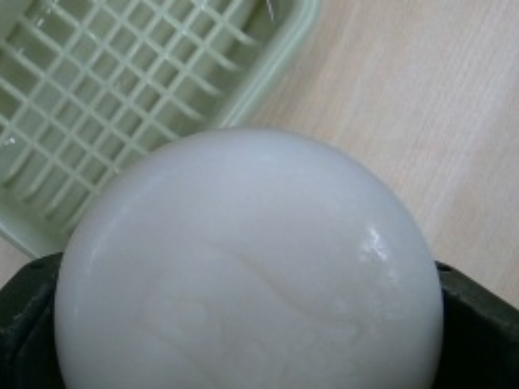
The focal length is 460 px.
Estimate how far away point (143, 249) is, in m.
0.071
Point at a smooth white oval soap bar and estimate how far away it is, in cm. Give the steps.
Position in the image: (246, 316)
Edge pixels: (55, 317), (440, 317)
Apparent span = 440 − 55 = 385 px
Physical span ≈ 6.3 cm
Depth = focal length × physical span / apparent span = 460 × 6.3 / 385 = 7.5 cm
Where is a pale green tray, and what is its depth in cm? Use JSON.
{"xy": [61, 85], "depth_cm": 15.7}
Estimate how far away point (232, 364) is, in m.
0.070
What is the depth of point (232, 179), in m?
0.070
